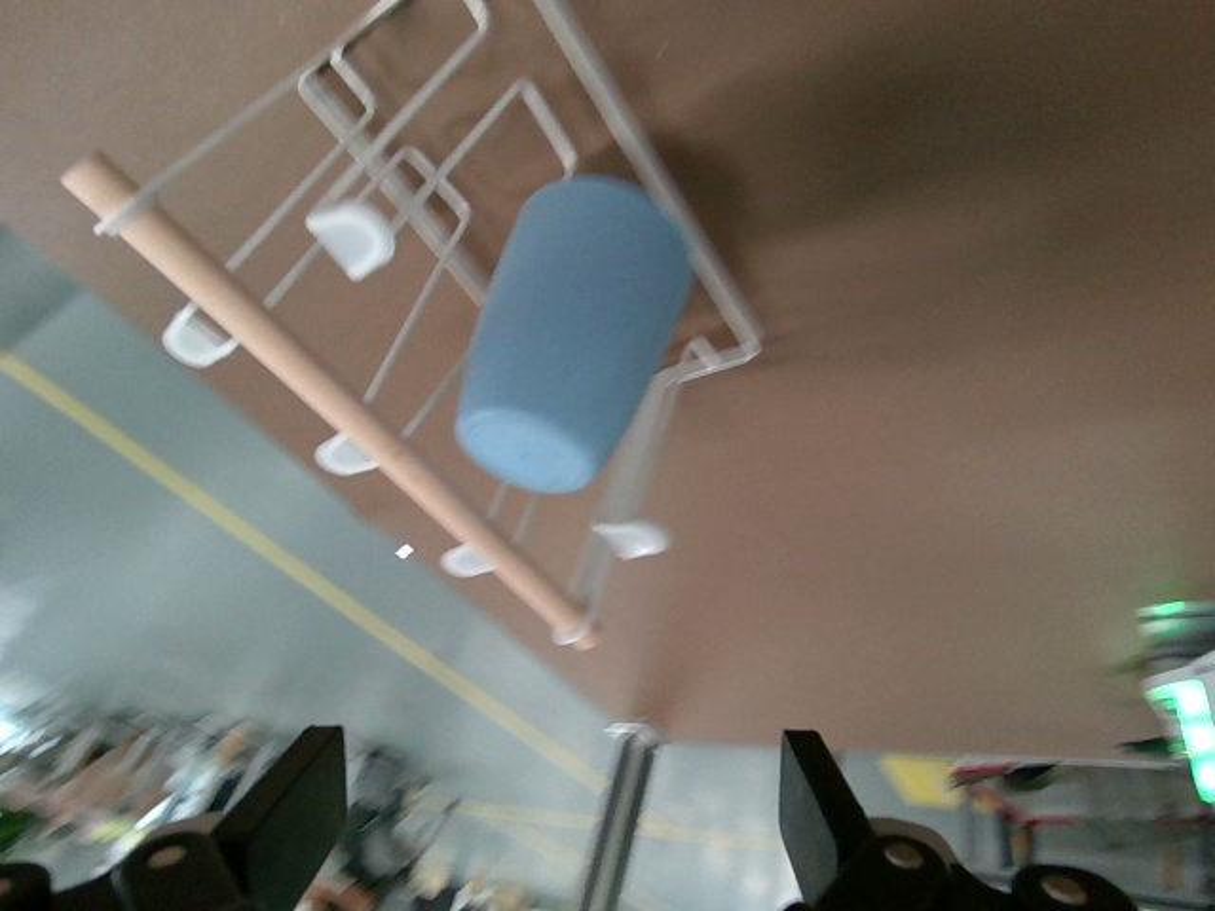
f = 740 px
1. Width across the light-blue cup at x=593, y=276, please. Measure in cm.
7.3 cm
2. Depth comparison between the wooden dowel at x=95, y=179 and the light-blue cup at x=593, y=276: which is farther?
The light-blue cup
